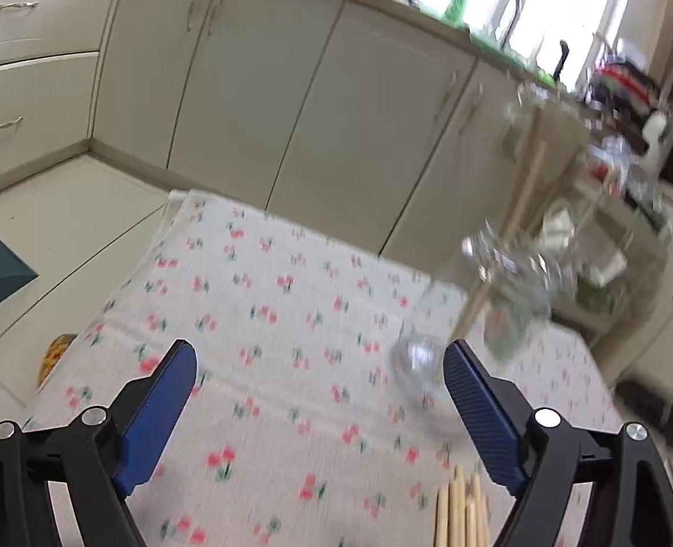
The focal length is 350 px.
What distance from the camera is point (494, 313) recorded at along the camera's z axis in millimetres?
199

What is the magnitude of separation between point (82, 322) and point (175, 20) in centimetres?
87.1

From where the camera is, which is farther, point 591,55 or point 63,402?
point 591,55

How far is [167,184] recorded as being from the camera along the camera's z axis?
107.9 cm

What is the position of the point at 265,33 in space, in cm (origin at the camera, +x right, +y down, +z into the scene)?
(-18.6, -64.1, 77.9)

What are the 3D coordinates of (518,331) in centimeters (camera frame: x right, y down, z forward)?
(11.8, 3.9, 20.7)

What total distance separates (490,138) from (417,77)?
250mm

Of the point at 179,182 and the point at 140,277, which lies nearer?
the point at 140,277

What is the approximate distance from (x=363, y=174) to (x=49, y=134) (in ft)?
3.363

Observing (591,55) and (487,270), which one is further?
(591,55)

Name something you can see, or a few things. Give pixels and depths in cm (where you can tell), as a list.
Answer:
- counter [263, 324]: 23.4 cm
- clear glass jar [482, 301]

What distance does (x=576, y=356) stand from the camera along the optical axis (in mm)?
365

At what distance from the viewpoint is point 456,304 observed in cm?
22.1

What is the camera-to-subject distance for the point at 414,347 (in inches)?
9.93

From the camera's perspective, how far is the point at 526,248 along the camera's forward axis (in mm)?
200

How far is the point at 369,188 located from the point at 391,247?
201 millimetres

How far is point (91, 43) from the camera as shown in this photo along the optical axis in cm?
75.4

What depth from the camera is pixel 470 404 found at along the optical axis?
0.322 feet
